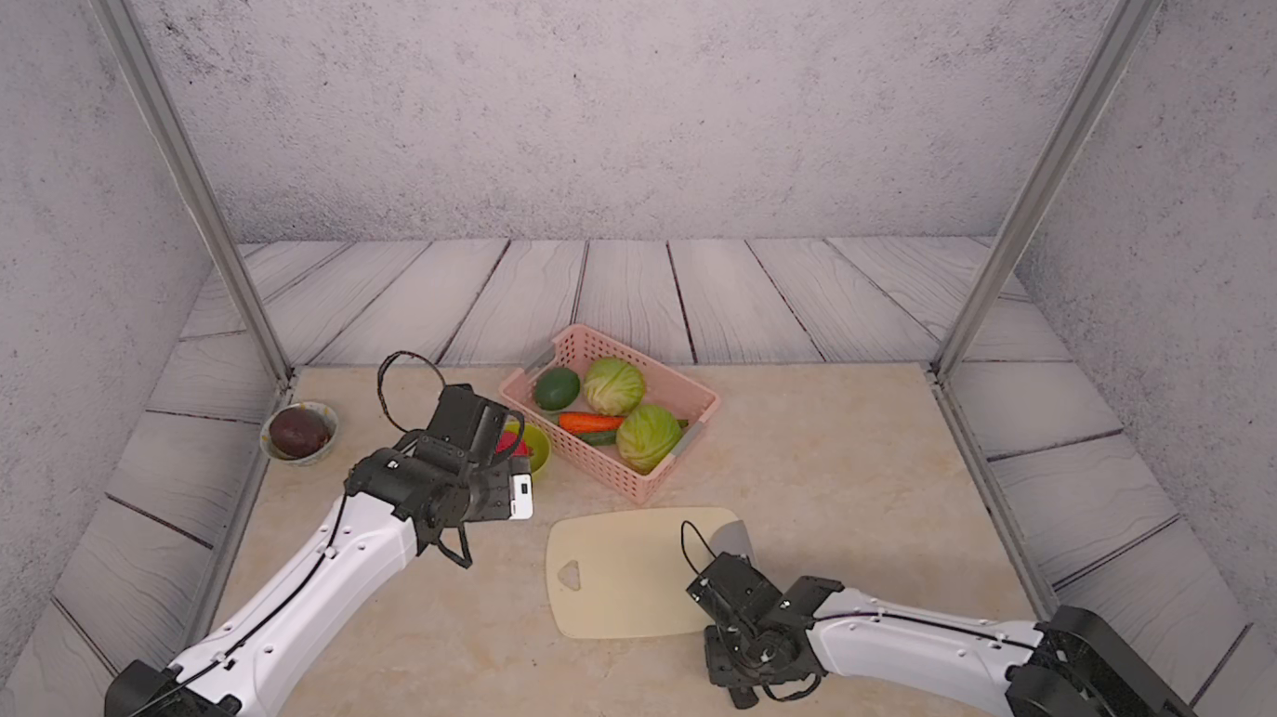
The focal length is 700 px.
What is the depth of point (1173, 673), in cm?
80.5
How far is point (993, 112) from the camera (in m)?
0.932
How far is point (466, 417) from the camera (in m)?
0.618
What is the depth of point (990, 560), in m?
0.992
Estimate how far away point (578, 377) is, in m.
1.164
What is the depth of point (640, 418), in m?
1.045
